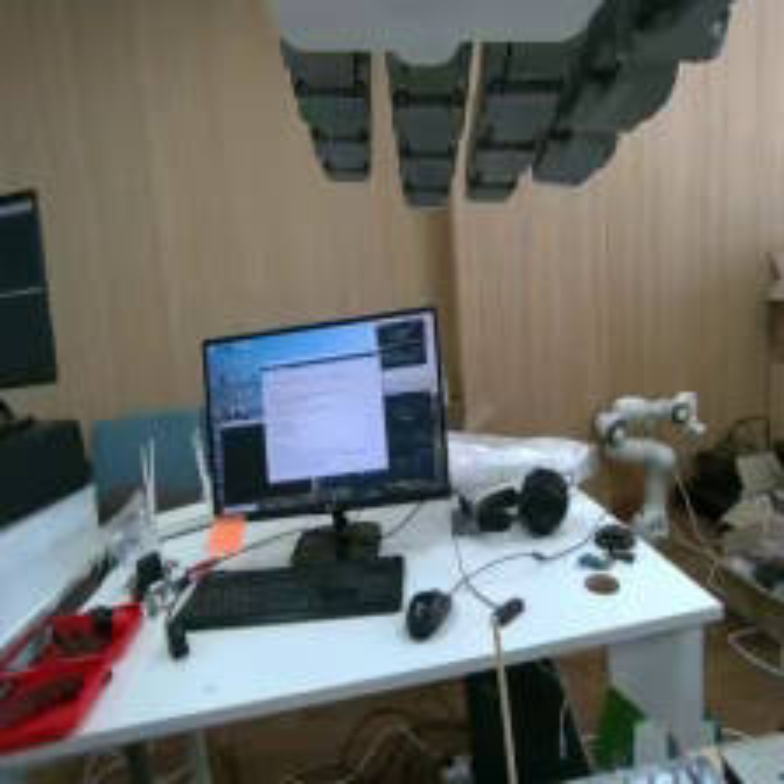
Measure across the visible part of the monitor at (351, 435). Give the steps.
True span: about 52.5 cm
Edge pixels: (213, 447), (443, 428)
Span in the image = sqrt((443 - 213)^2 + (447 - 428)^2) = 231 px
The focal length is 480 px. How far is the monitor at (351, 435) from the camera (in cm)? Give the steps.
Depth = focal length * true span / span in the image = 480 * 52.5 / 231 = 109.1 cm
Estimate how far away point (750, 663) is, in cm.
183.5
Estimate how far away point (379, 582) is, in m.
0.935
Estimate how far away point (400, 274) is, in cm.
273.3
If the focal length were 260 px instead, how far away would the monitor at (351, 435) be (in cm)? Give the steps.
Depth = focal length * true span / span in the image = 260 * 52.5 / 231 = 59.1 cm
